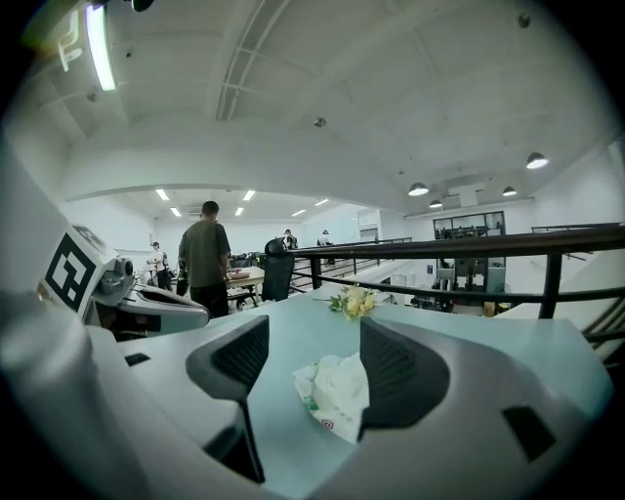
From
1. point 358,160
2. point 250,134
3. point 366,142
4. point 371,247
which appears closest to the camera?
point 371,247

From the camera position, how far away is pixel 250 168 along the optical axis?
2.338 meters

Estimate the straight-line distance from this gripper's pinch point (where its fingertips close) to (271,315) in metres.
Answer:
0.585

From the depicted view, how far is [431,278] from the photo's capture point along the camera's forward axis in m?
5.547

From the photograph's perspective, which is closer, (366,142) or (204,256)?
(204,256)

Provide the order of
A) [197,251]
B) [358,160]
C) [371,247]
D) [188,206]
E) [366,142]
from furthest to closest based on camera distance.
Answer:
1. [188,206]
2. [358,160]
3. [366,142]
4. [197,251]
5. [371,247]

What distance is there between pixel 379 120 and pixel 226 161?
3.109m

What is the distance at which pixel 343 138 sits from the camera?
2.962 metres

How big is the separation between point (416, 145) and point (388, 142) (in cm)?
78.5

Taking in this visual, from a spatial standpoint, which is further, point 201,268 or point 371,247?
point 201,268

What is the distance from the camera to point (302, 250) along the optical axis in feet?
4.190

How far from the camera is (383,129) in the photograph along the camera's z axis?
2.578 m

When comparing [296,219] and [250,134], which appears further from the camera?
[296,219]

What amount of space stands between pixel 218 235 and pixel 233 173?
1.551 metres

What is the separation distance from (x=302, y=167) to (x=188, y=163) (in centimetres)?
214.0

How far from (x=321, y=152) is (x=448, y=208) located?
5.637 meters

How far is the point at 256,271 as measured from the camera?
200.7 cm

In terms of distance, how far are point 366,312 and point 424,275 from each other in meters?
7.154

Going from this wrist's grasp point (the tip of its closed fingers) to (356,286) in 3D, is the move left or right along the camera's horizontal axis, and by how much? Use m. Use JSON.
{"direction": "right", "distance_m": 0.194}

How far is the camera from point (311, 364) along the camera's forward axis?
0.306m

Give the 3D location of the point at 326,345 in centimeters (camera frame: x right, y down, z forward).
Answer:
(3.7, 28.4, 37.6)

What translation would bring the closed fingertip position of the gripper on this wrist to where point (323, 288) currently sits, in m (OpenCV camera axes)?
(0.072, 0.217, 0.820)

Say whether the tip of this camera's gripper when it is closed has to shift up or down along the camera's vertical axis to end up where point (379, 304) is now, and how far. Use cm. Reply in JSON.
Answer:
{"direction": "down", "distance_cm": 20.1}

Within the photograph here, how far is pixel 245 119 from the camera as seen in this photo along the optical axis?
2.093 metres

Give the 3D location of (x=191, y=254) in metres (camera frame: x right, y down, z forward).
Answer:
(-1.129, 0.071, 1.136)

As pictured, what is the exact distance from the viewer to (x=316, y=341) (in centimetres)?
40.1

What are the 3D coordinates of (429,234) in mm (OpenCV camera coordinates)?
(4967, -511, 5373)
